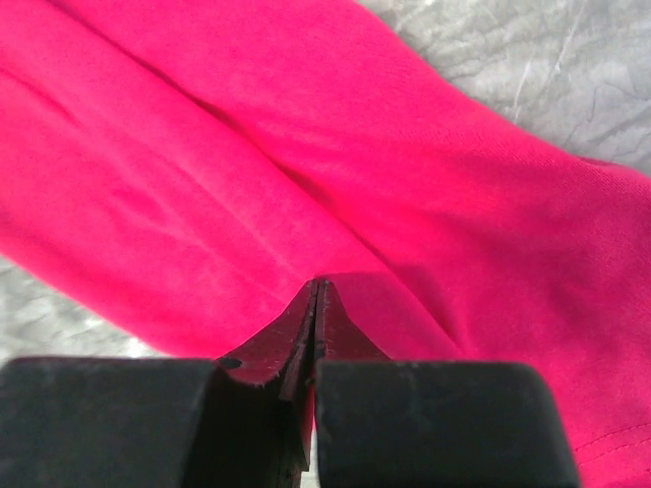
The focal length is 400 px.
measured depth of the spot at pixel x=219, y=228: 0.163 m
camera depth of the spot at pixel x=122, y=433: 0.030 m
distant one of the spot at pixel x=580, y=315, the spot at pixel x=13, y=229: the spot at pixel x=13, y=229
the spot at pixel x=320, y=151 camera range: 0.151 m
